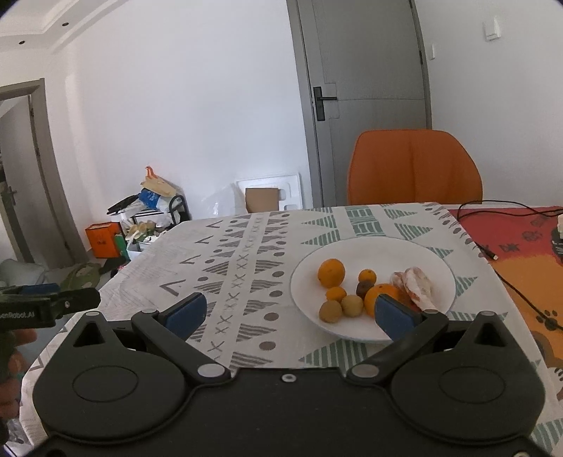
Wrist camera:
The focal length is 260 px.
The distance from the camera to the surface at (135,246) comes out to 1.75m.
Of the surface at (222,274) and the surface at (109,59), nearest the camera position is the surface at (222,274).
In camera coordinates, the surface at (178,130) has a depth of 1.75m.
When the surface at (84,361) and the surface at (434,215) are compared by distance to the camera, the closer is the surface at (84,361).
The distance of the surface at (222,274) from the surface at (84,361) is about 0.38m.
